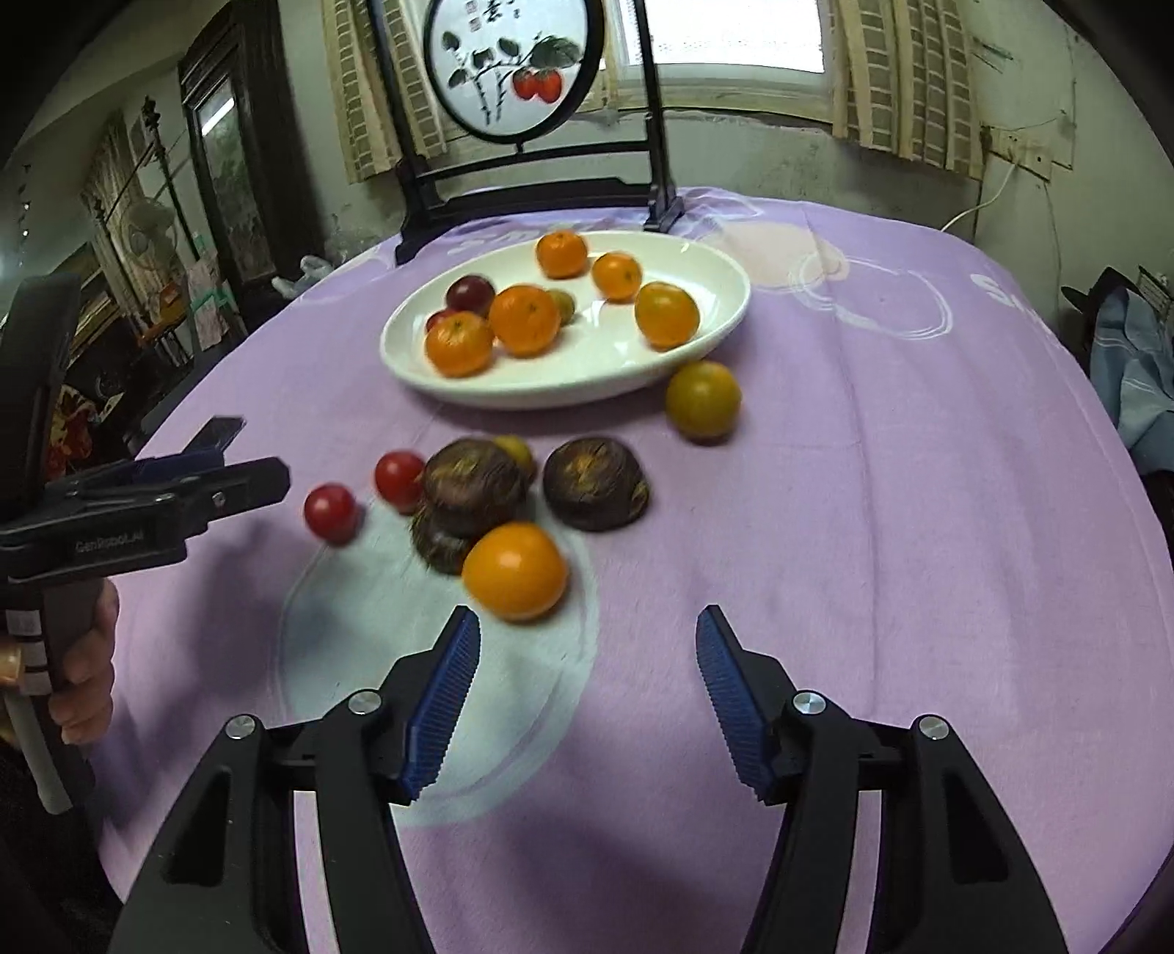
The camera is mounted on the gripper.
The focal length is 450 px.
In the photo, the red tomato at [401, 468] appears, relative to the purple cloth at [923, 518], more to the left.
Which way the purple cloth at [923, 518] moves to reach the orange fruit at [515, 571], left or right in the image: left.
